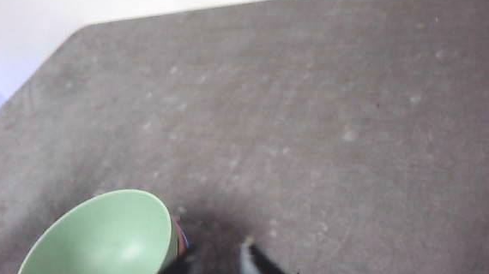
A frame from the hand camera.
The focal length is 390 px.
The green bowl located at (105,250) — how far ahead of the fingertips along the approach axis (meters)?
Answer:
Approx. 0.239 meters.
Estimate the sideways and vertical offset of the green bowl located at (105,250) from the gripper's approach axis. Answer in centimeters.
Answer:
The gripper should go 12.2 centimeters left and 14.7 centimeters down.
